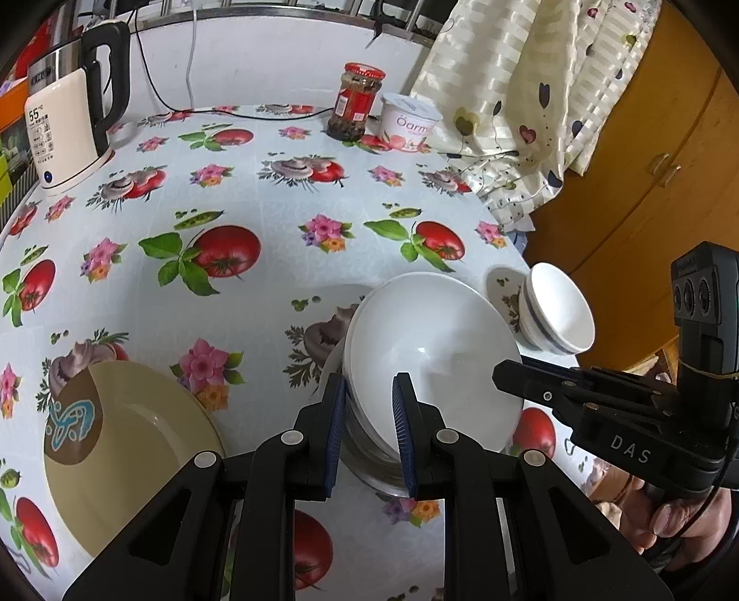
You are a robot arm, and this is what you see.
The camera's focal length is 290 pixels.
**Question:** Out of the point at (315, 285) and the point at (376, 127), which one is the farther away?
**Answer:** The point at (376, 127)

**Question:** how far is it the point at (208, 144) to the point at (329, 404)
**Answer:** 0.425 m

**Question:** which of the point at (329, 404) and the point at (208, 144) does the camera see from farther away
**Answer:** The point at (208, 144)

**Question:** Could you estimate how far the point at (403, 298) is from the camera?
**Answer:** 0.163 m

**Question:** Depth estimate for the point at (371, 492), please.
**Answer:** 0.168 m

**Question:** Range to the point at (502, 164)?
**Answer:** 0.594 m

